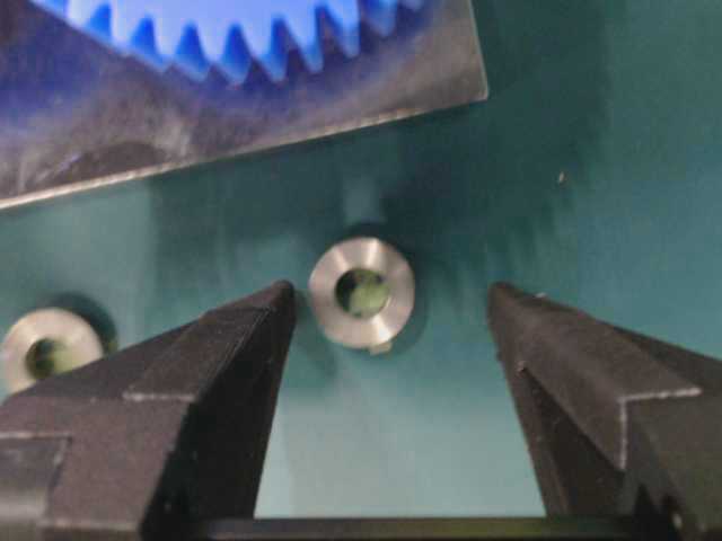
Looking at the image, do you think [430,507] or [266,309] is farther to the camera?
[430,507]

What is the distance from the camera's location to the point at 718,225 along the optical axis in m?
0.163

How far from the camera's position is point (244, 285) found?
16.4 centimetres

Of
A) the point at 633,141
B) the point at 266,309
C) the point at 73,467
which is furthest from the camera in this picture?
the point at 633,141

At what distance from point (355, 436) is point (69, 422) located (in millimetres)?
93

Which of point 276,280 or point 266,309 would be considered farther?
point 276,280

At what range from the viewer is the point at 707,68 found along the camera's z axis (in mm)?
160

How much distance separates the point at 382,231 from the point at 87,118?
65mm

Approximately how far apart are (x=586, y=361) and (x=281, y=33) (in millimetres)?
64

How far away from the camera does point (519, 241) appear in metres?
0.164

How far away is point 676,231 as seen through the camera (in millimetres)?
163

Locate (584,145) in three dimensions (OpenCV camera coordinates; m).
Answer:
(0.050, -0.030, 0.161)

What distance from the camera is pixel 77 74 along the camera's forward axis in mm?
138

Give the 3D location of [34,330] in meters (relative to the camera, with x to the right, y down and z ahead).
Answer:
(-0.071, 0.011, 0.162)

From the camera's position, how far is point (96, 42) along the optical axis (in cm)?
13.7

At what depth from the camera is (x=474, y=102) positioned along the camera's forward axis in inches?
5.76

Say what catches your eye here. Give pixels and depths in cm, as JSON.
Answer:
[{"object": "washer", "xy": [361, 291], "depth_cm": 16.4}]

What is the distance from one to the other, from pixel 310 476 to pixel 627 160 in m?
0.101
